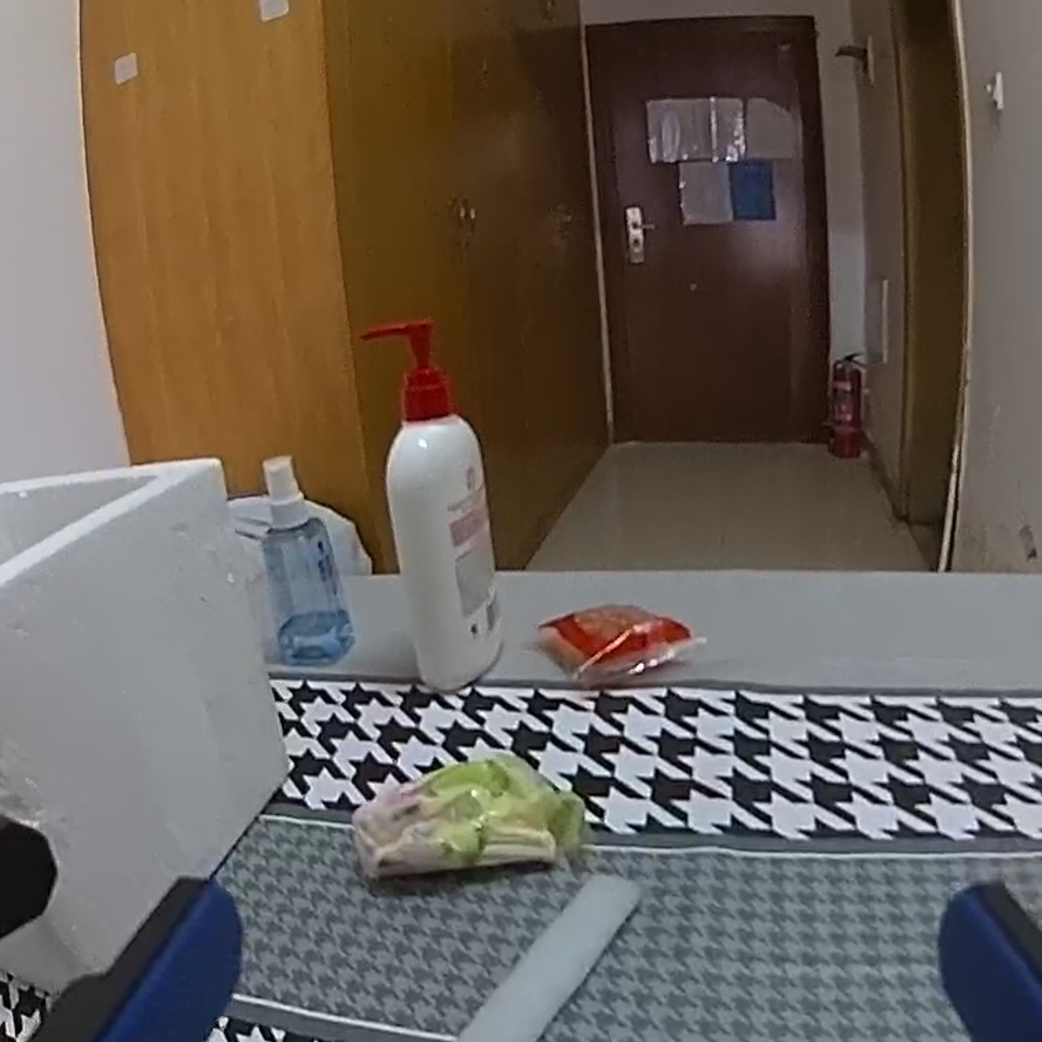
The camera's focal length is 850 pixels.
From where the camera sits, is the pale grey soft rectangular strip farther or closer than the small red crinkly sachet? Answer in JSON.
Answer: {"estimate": "closer"}
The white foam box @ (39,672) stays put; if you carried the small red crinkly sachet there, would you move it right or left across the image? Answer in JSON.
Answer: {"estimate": "left"}
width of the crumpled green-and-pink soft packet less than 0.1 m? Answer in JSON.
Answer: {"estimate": true}
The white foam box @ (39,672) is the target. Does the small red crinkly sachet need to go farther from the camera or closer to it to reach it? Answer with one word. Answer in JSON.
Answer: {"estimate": "closer"}
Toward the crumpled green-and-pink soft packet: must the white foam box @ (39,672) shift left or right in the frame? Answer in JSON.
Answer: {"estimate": "right"}
